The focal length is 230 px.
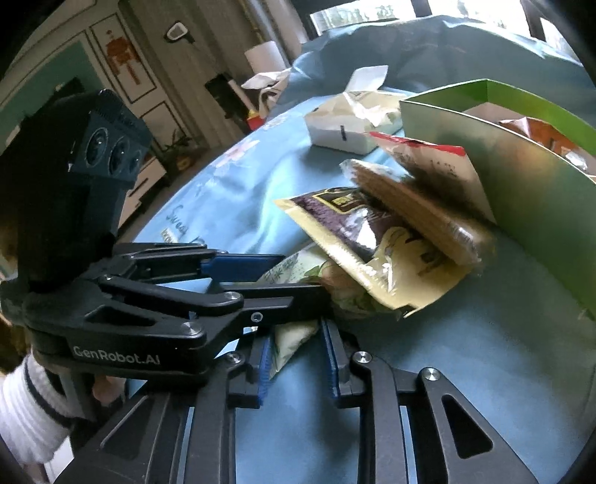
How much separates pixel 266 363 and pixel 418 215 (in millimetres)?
101

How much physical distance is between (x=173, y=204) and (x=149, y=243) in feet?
0.662

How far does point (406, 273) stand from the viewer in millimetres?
92

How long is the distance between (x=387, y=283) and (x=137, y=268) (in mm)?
133

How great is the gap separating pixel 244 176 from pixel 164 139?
217.3 cm

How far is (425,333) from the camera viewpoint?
98 millimetres

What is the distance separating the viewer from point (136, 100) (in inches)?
54.15

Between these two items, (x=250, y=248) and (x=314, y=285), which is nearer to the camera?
(x=314, y=285)

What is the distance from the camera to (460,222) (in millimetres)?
92

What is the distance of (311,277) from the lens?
0.368ft

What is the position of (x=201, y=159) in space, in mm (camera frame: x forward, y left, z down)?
(1927, 901, -906)

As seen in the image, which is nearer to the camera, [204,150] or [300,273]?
[300,273]

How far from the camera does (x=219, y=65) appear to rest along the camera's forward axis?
3.608 ft

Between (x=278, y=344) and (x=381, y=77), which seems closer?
(x=278, y=344)

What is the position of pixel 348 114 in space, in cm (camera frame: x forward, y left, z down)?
(20.4, -5.5, -14.7)

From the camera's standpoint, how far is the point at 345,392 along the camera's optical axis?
2.59 inches

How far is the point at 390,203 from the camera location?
0.408 feet
